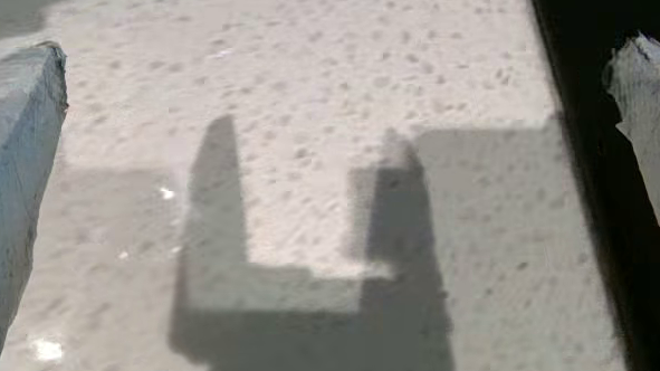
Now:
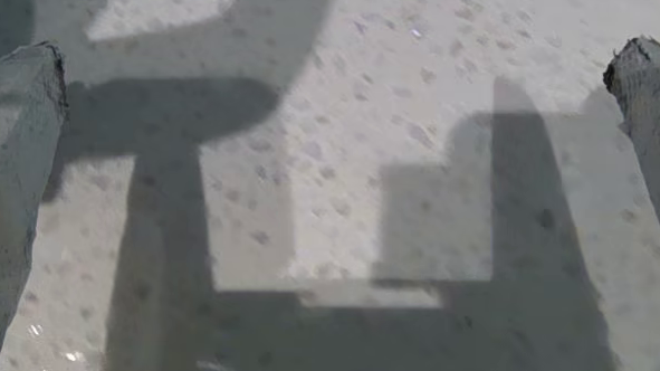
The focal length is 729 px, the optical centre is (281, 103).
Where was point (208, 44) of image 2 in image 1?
out of view
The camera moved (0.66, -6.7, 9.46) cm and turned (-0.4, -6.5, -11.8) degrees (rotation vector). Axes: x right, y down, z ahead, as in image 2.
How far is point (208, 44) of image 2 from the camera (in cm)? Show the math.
Match in image 1: out of view, so can't triangulate
Estimated depth ≈ 19.9 cm
